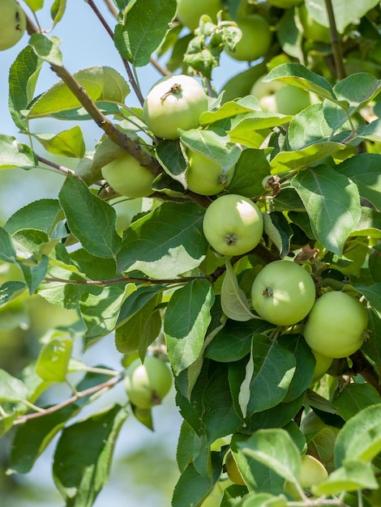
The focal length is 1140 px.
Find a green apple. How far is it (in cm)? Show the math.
Location: (336, 325)
Endpoints: (323, 355), (348, 294)
Size in the image = √((348 − 323)² + (355 − 294)²) = 66 px
Physical size ≈ 4.7 cm
Distance = focal length × physical size / size in the image = 1140 × 4.7 / 66 = 81.2 cm
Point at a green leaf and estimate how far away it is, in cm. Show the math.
Location: (46, 428)
Endpoints: (6, 472), (100, 373)
Size in the image = √((100 − 6)² + (472 − 373)²) = 137 px
Physical size ≈ 13.4 cm
Distance = focal length × physical size / size in the image = 1140 × 13.4 / 137 = 111.5 cm
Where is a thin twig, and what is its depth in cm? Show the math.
Location: (70, 400)
Endpoints: (14, 423), (122, 377)
Size in the image = √((122 − 14)² + (423 − 377)²) = 117 px
Physical size ≈ 11.9 cm
Distance = focal length × physical size / size in the image = 1140 × 11.9 / 117 = 115.9 cm
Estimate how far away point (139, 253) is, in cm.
80.1
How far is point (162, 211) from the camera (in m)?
0.810
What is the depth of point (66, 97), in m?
0.791
